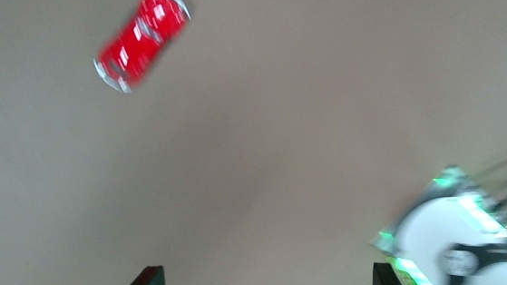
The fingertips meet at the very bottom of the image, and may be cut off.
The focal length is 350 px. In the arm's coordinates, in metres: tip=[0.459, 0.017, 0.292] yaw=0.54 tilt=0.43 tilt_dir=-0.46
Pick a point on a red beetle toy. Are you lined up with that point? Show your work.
Red beetle toy: at (125, 59)
Going straight down, the gripper lands at: (223, 88)
Error right in the image ≈ -0.101 m
Error up in the image ≈ 0.044 m
Image right, in the arm's axes = (cos(yaw), sin(yaw)) = (cos(0.54), sin(0.54)) = (0.858, 0.514)
Image up, in the arm's axes = (-sin(yaw), cos(yaw)) = (-0.514, 0.858)
Move = error right × image right + error up × image up = -0.101 × (0.858, 0.514) + 0.044 × (-0.514, 0.858) = (-0.109, -0.014) m
New position = tip + move = (0.459, 0.017) + (-0.109, -0.014) = (0.350, 0.003) m
Distance to move = √((-0.109)² + (-0.014)²) = 0.110 m
Lined up (within 0.02 m)? 0.110 ≥ 0.02, so no
